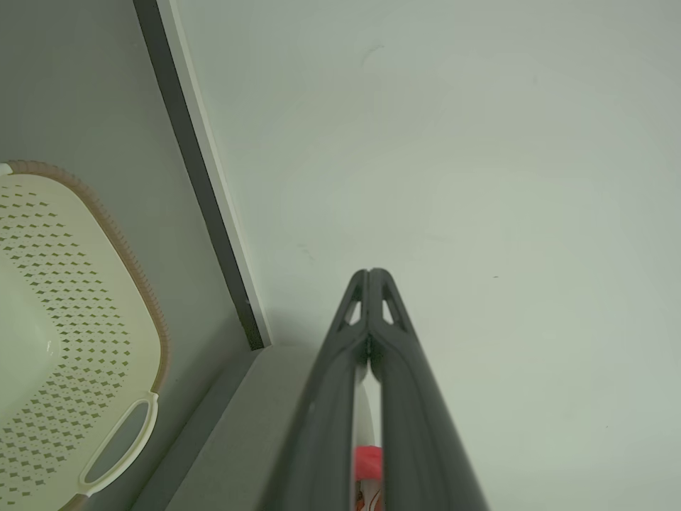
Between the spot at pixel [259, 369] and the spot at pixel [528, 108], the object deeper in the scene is the spot at pixel [259, 369].
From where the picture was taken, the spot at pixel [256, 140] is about 48.0 cm away.
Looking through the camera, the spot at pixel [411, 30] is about 35.7 cm away.
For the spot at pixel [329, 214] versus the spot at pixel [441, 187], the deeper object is the spot at pixel [329, 214].
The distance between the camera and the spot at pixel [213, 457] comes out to 50.1 cm.
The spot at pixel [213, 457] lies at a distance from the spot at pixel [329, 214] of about 39.3 cm.
